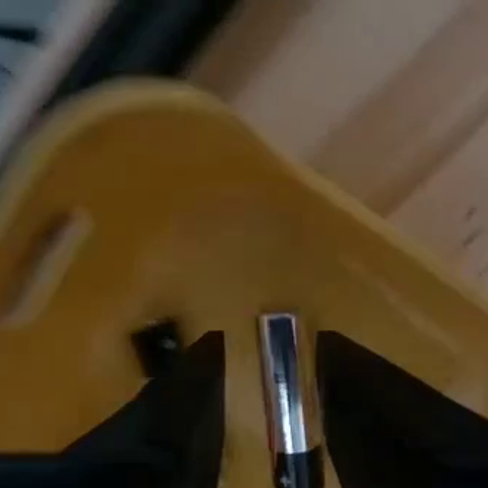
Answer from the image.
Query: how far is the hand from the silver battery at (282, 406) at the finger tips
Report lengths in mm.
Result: 15 mm.
